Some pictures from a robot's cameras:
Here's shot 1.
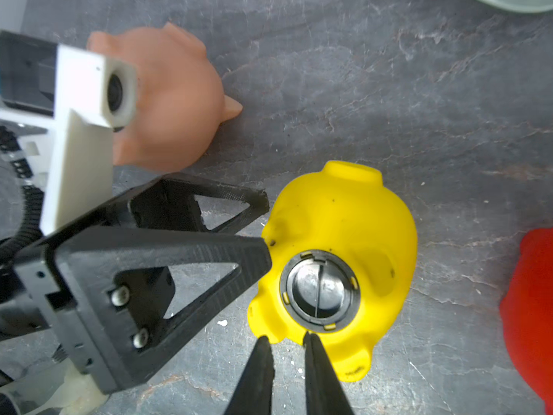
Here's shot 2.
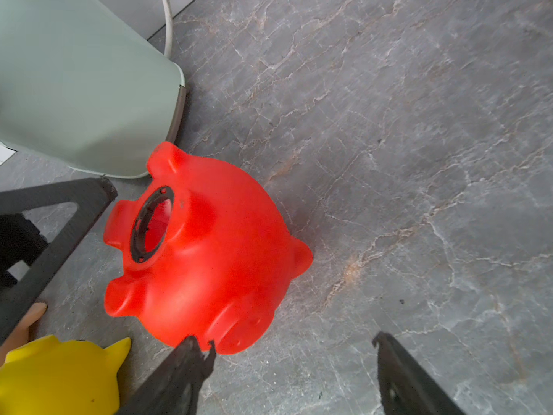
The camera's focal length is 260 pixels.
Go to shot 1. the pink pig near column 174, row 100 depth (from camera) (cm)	20.0
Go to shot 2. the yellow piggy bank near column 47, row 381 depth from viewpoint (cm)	20.9
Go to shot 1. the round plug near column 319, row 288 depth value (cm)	14.8
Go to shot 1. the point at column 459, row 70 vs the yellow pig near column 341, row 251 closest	yellow pig near column 341, row 251
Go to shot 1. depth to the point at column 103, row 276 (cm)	10.4
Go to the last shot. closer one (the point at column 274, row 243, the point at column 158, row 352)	point at column 274, row 243
